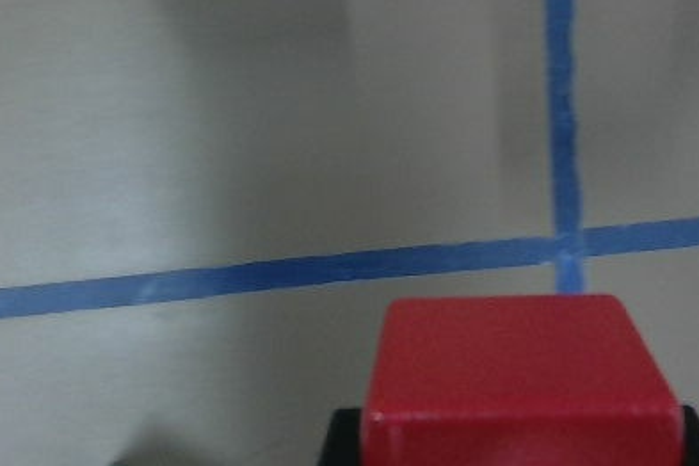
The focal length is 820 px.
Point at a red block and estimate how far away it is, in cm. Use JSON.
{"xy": [522, 424], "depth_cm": 12.6}
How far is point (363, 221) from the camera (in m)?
0.271
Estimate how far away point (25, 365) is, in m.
0.272
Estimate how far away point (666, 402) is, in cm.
12.8
